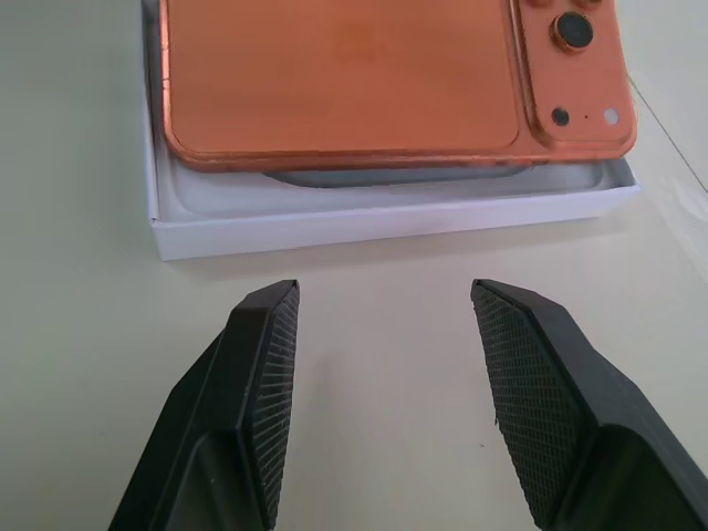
1. please estimate depth for pixel [573, 61]
[millimeters] Leave out the unit.
162
2. Depth estimate for pixel [540, 85], please. [millimeters] Leave out the unit.
157
3. Pixel [493, 65] or pixel [334, 158]: which one is farther away from the camera?
pixel [493, 65]
4. Depth reading at pixel [185, 184]? [millimeters] Leave out the unit.
134
5. pixel [516, 301] further from lens than pixel [137, 278]
Return a boolean.
False
